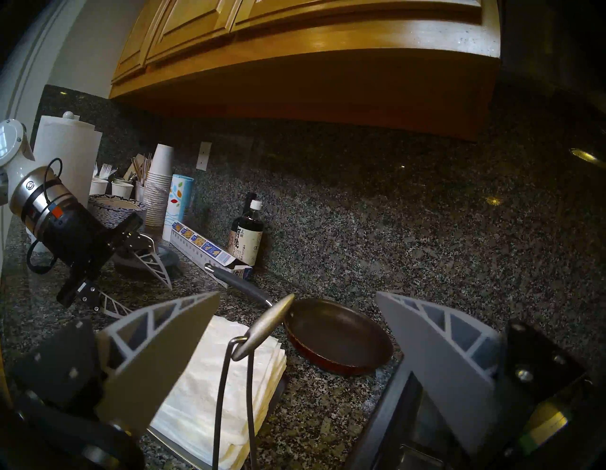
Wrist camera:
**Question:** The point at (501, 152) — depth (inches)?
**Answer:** 15.2 in

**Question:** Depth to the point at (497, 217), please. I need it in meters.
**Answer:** 0.396 m

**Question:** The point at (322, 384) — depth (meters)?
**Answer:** 0.324 m

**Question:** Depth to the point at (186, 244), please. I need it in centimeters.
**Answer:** 61.8 cm

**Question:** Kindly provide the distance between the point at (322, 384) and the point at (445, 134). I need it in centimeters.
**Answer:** 51.6 cm

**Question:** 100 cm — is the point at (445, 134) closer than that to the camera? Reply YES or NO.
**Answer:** YES

